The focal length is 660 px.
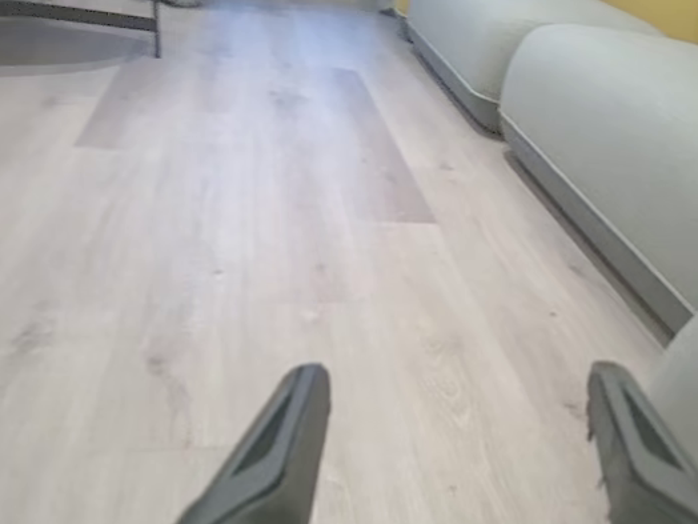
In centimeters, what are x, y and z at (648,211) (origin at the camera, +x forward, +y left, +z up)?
(103.5, -49.8, 8.9)

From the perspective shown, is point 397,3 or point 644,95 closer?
point 644,95

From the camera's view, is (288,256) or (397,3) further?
(397,3)

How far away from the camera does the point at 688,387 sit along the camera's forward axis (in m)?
0.544

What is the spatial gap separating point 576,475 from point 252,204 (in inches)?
33.10

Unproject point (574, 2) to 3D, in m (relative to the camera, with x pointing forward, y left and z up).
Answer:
(1.913, -0.671, 0.786)

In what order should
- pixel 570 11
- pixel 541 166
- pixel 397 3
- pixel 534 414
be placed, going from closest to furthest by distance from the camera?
pixel 534 414
pixel 541 166
pixel 570 11
pixel 397 3

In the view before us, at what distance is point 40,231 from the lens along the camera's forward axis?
118.4cm

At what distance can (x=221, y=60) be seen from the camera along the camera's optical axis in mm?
2250

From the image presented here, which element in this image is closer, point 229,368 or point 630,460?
point 630,460

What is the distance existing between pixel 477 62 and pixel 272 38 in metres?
1.049

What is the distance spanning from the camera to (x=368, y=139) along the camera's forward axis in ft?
5.746

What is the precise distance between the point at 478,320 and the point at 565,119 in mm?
563

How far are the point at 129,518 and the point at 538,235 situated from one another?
0.961m

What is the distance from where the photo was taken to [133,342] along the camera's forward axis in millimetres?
942

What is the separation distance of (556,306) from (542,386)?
0.763ft

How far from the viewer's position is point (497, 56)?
1.772 meters

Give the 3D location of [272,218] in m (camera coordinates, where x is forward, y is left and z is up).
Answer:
(1.307, 0.142, 0.084)

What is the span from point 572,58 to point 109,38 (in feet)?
5.189

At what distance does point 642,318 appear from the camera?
3.574 feet

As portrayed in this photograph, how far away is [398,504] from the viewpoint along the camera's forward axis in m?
0.716

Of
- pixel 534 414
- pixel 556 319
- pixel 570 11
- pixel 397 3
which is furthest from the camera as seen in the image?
pixel 397 3

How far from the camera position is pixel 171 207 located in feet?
4.288
